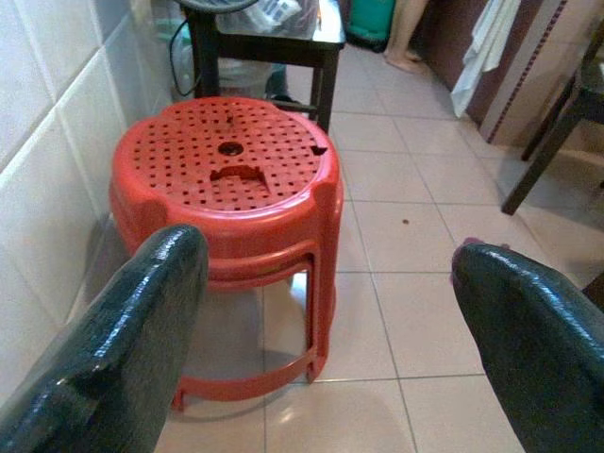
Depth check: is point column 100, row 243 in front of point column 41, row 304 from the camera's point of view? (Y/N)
N
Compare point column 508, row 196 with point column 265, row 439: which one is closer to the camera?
That's point column 265, row 439.
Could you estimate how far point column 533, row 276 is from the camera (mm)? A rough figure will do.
The depth is 75 millimeters.
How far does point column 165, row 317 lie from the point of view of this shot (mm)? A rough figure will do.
72 millimeters.
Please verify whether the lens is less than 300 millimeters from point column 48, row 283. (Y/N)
N
